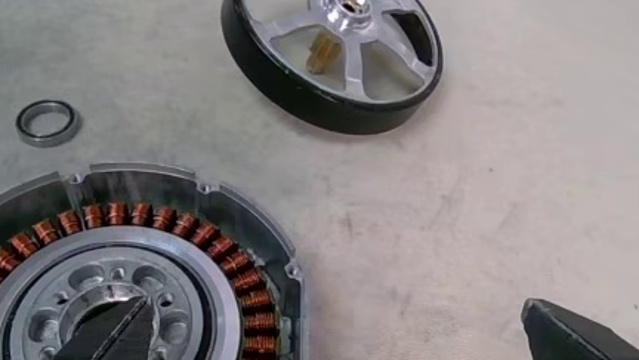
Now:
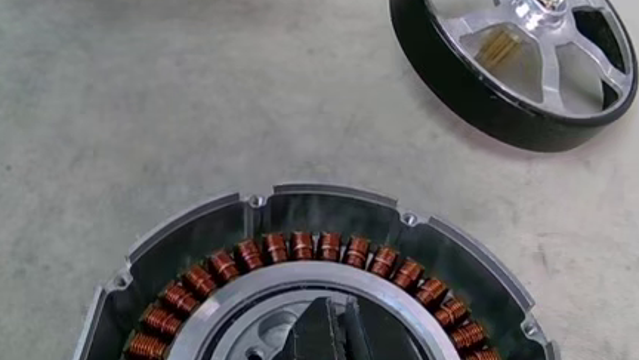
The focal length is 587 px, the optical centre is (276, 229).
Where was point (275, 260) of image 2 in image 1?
[90, 226]
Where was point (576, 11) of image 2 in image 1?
[389, 13]
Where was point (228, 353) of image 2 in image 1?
[36, 298]
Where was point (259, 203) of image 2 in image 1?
[78, 180]
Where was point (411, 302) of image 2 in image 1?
[201, 255]
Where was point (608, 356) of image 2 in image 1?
[393, 299]
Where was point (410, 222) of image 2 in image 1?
[206, 191]
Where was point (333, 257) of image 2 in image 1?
[141, 222]
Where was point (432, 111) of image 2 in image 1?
[268, 104]
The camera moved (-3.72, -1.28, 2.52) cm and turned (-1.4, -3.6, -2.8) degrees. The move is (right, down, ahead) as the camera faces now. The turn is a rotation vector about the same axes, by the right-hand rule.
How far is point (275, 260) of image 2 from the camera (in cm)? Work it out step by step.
Match in image 1: (90, 226)
Lens distortion: small
With the camera's turn undone = (90, 226) rotated by (1.4, 3.6, 2.8) degrees = (130, 204)
Disparity in x = 130 − 275 = -145 px
Pixels from centre = 130 − 276 = -146 px
Depth = (focal length × move right − pixels from centre × move ahead) / disparity = (587 × (-3.72) − (-146) × 2.52) / (-145) = (-2183.64 − (-367.92)) / (-145) = -1815.72 / (-145) = 12.5 cm
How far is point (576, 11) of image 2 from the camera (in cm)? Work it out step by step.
Match in image 1: (389, 13)
Lens distortion: small
With the camera's turn undone = (389, 13) rotated by (1.4, 3.6, 2.8) degrees = (440, 0)
Disparity in x = 440 − 576 = -136 px
Pixels from centre = 440 − 276 = 164 px
Depth = (focal length × move right − pixels from centre × move ahead) / disparity = (587 × (-3.72) − 164 × 2.52) / (-136) = (-2183.64 − 413.28) / (-136) = -2596.92 / (-136) = 19.1 cm
